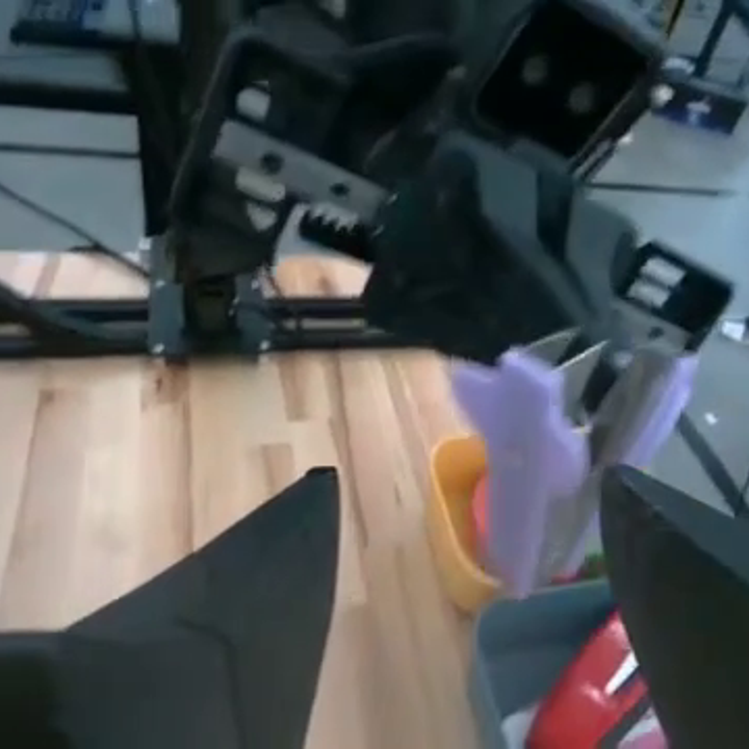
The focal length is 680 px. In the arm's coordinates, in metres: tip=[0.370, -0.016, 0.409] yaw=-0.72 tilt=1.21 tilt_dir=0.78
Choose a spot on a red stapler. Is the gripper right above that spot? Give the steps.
Red stapler: at (600, 689)
Where the gripper would land: below the picture
Error right in the picture ~ 0.182 m
Error up in the picture ~ 0.131 m
Picture right, in the arm's axes = (cos(yaw), sin(yaw)) = (cos(-0.72), sin(-0.72)) = (0.752, -0.659)
Picture up, in the arm's axes = (-sin(yaw), cos(yaw)) = (0.659, 0.752)
Move = error right * picture right + error up * picture up = 0.182 * (0.752, -0.659) + 0.131 * (0.659, 0.752) = (0.223, -0.021) m
New position = tip + move = (0.370, -0.016) + (0.223, -0.021) = (0.593, -0.037) m
Length of the move = sqrt(0.223**2 + (-0.021)**2) = 0.224 m
Lined up (within 0.02 m)? 0.224 >= 0.02, so no
